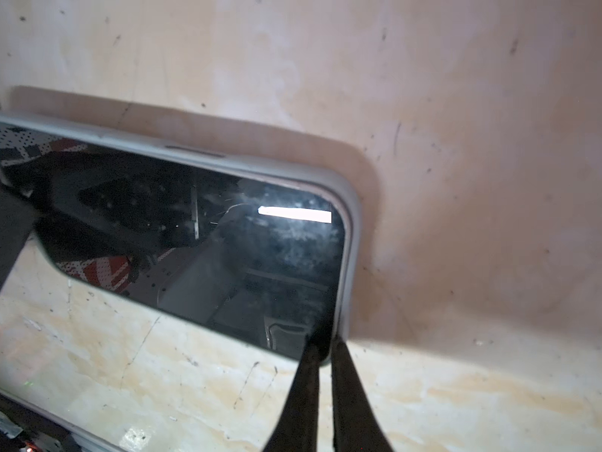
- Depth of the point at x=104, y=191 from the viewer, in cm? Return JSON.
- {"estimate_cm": 10.8}
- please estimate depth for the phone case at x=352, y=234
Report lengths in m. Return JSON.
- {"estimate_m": 0.079}
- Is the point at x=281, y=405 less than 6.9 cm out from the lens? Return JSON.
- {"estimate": false}
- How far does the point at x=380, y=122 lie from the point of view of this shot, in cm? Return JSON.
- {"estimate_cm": 6.4}
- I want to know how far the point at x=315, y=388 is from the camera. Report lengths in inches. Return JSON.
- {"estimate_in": 2.9}
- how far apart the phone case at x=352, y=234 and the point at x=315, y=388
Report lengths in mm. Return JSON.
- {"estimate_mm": 43}
